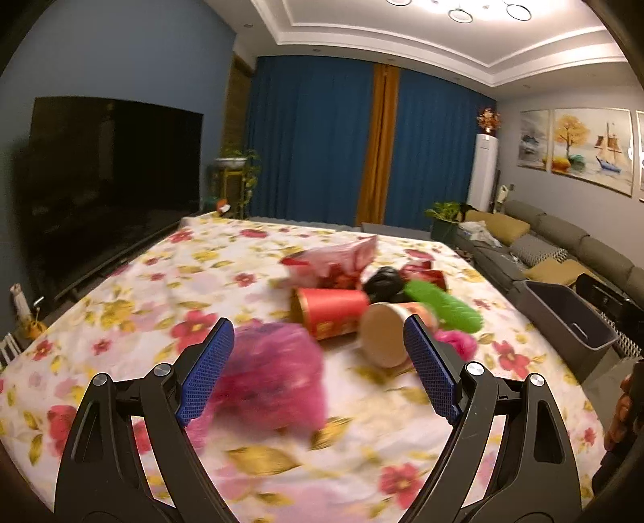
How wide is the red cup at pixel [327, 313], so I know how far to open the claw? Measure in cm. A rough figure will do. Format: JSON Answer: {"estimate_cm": 6}
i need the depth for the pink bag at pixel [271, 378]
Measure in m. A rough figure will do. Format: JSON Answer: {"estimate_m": 0.16}
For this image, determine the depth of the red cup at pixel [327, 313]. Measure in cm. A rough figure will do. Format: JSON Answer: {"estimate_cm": 26}
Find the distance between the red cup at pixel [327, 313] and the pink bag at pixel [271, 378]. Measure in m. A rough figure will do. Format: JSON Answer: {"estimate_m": 0.11}
